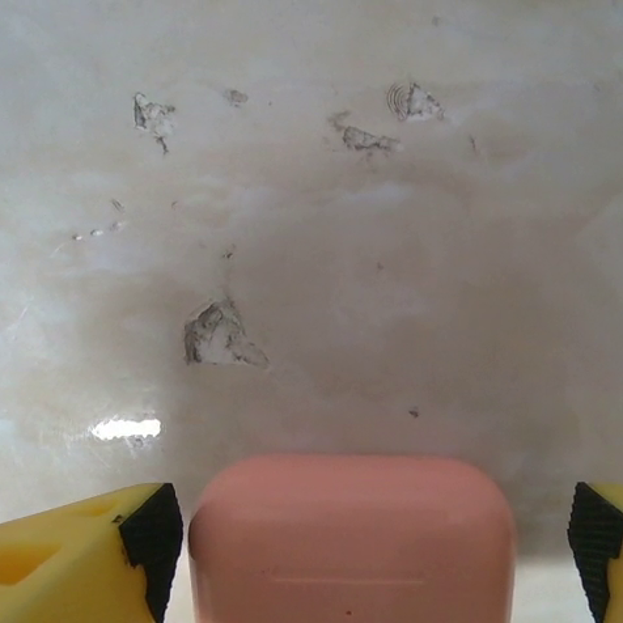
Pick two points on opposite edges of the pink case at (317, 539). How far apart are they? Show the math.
True size: about 5.6 cm
Opposite edges: (190, 539), (515, 539)
Size in the image = 515 - 190 = 325 px
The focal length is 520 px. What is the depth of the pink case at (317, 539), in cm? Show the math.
Distance from the camera = focal length * true size / size in the image = 520 * 5.6 / 325 = 9.0 cm
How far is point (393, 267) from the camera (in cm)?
9.6
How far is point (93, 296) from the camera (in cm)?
9.8
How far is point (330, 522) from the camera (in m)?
0.084
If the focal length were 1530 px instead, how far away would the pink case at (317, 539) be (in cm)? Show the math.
Distance from the camera = focal length * true size / size in the image = 1530 * 5.6 / 325 = 26.4 cm
